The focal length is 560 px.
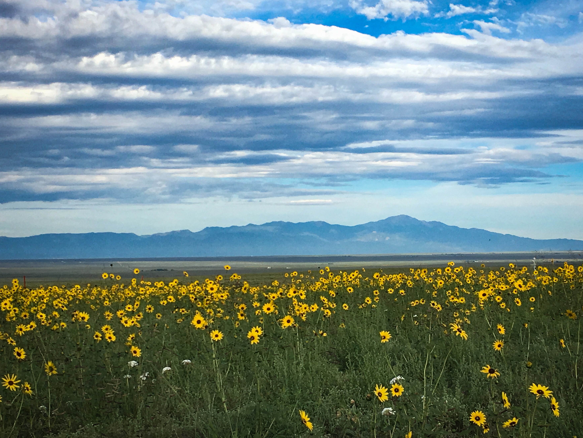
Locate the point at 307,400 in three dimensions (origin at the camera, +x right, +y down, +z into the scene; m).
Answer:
(0.19, 2.14, 6.60)

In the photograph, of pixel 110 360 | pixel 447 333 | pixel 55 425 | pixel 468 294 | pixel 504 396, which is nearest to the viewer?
pixel 504 396

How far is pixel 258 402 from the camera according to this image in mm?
5564

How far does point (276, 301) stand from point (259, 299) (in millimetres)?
665

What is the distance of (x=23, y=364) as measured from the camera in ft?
26.1

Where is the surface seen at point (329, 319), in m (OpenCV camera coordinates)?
(0.74, 1.95, 10.81)

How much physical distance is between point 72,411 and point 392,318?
6.54 meters

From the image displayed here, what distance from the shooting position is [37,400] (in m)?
6.67

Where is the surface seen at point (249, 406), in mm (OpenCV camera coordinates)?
(-434, 1928, 5749)

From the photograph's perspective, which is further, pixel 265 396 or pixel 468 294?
pixel 468 294

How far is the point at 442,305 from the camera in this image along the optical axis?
39.0 ft

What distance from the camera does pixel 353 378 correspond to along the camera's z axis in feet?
24.1

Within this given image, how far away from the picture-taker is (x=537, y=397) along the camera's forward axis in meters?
4.86

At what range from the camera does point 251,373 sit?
300 inches

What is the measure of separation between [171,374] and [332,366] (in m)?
2.17

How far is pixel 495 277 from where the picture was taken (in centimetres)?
1449

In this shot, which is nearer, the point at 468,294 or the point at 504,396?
the point at 504,396

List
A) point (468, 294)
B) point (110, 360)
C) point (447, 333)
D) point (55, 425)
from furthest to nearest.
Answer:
point (468, 294) → point (447, 333) → point (110, 360) → point (55, 425)

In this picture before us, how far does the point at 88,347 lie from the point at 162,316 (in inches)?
114

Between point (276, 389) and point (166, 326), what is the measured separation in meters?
4.04

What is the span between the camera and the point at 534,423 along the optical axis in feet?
18.0

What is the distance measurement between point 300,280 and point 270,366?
1228cm
